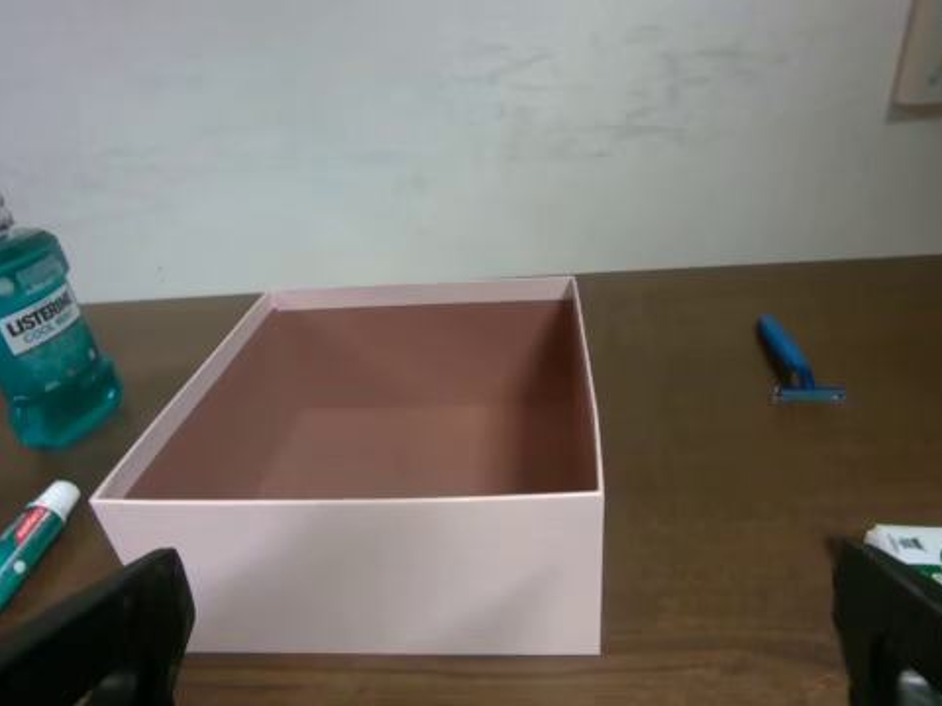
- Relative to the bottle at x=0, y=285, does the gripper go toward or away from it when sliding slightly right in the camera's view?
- Away from
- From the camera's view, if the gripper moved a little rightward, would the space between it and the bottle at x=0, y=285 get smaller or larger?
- Larger
